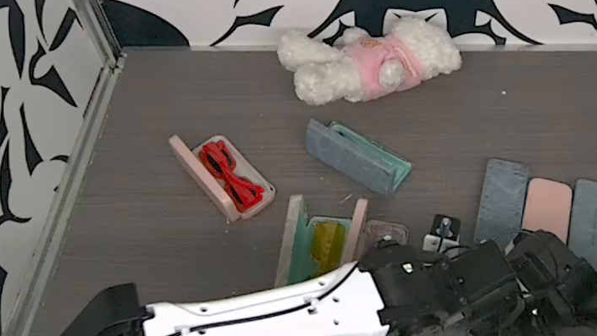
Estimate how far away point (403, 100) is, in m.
1.135
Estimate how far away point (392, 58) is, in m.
1.089
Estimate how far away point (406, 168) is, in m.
1.044
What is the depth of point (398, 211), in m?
1.028
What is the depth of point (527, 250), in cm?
67.5
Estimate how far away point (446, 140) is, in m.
1.101
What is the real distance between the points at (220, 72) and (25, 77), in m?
0.344
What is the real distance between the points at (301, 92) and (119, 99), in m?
0.391
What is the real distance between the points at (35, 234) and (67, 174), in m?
0.118
